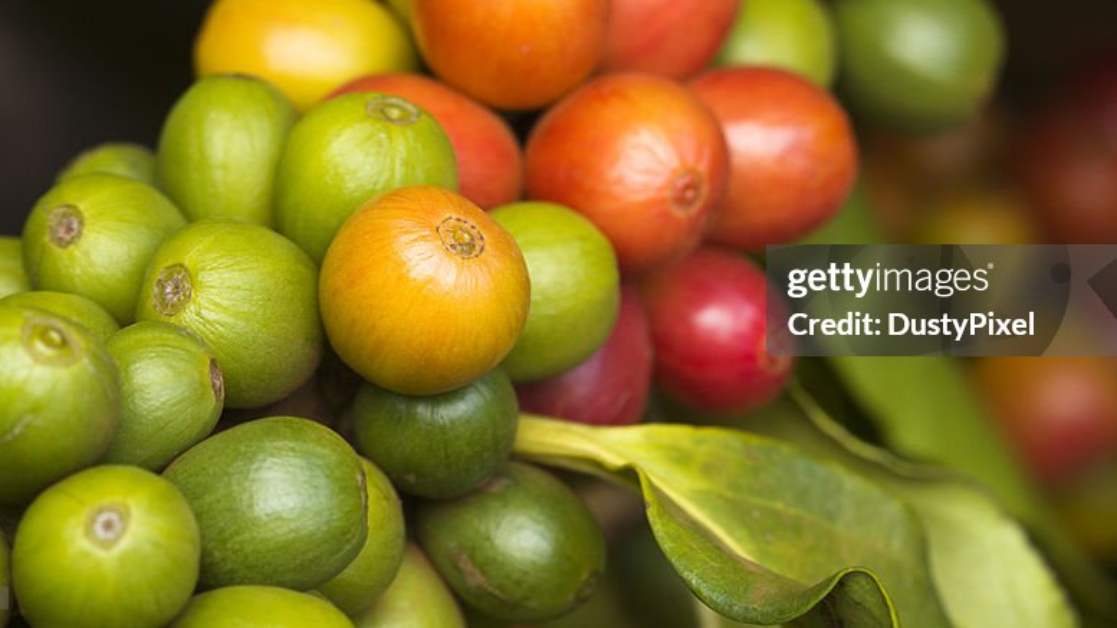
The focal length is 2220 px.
Between the green leaf near column 966, row 449 and the green coffee cherry near column 273, row 503, which is further from where the shot was taken?
A. the green leaf B. the green coffee cherry
A
So how far is the green coffee cherry near column 273, row 503 from the green leaf near column 966, row 449?
A. 7 inches B. 3 inches
B
